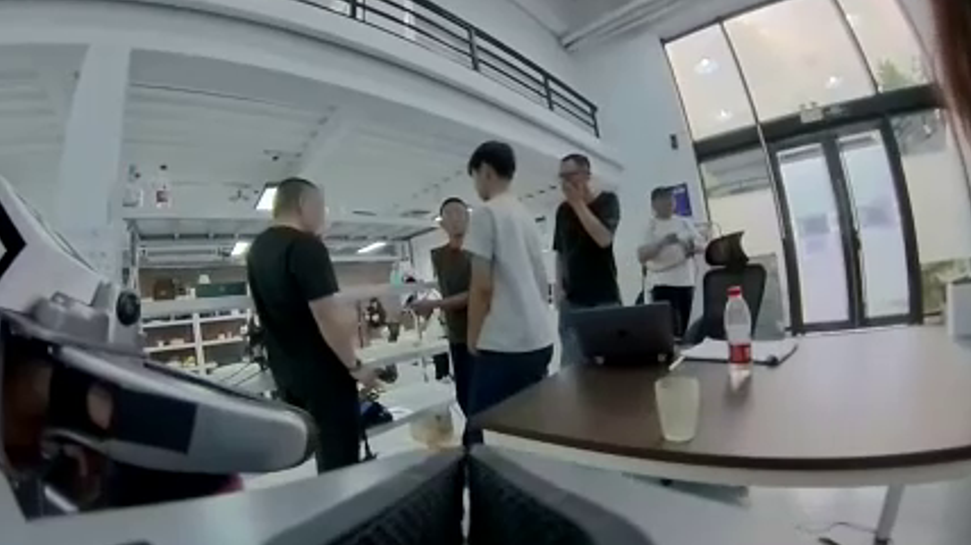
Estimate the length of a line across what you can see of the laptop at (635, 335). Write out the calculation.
Physical size ≈ 29.5 cm
Edge pixels: (579, 340), (672, 332)
Apparent size = √((672 - 579)² + (340 - 332)²) = 93 px
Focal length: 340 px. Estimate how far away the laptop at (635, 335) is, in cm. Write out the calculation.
Depth = focal length × physical size / apparent size = 340 × 29.5 / 93 = 107.8 cm
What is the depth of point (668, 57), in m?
3.957
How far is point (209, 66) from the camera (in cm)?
138.2
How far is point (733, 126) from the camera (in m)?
3.539
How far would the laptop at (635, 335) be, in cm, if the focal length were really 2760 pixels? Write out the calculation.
Depth = focal length × physical size / apparent size = 2760 × 29.5 / 93 = 875.5 cm
